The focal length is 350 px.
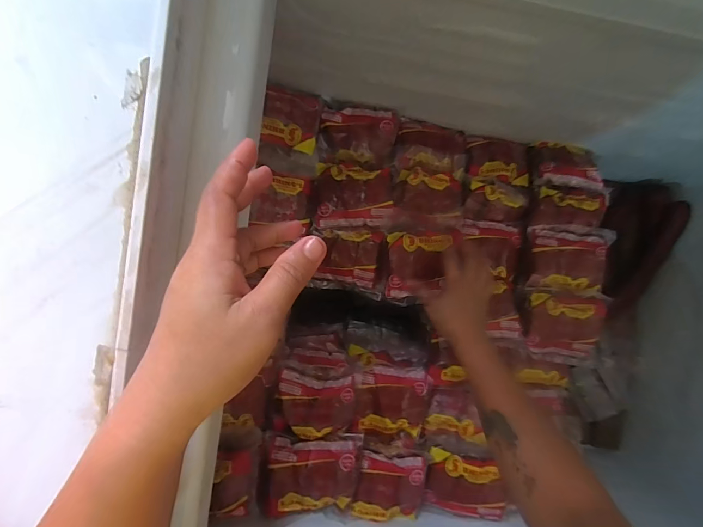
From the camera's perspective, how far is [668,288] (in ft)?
2.310

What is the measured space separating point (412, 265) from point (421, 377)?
17.3 centimetres

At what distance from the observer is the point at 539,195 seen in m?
0.580

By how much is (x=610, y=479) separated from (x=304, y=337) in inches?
28.93

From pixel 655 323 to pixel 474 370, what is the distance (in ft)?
1.853

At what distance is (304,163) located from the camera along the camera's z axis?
515 mm

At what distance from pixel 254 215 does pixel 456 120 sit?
0.360 meters

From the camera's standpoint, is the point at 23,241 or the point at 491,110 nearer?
the point at 23,241

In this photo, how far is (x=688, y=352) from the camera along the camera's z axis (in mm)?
664

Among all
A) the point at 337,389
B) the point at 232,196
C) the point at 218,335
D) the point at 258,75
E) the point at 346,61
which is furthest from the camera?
the point at 337,389

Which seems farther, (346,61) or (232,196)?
(346,61)

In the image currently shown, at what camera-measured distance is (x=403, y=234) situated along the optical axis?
0.530m

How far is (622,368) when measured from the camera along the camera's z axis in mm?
768

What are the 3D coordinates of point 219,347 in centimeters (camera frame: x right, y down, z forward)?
(-6.1, 3.9, 16.0)

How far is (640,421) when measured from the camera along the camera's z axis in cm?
72.1

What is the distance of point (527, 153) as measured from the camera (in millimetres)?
609

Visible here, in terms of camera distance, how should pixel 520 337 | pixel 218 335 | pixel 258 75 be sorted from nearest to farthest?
pixel 218 335
pixel 258 75
pixel 520 337

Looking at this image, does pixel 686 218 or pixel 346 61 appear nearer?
pixel 346 61

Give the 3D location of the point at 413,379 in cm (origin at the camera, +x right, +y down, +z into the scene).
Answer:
(9.5, 17.8, 53.5)

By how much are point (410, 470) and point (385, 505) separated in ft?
0.208

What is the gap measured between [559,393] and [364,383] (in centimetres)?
33.2

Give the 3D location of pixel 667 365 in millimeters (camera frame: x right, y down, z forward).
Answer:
(625, 201, 694)

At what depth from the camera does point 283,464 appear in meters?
0.460
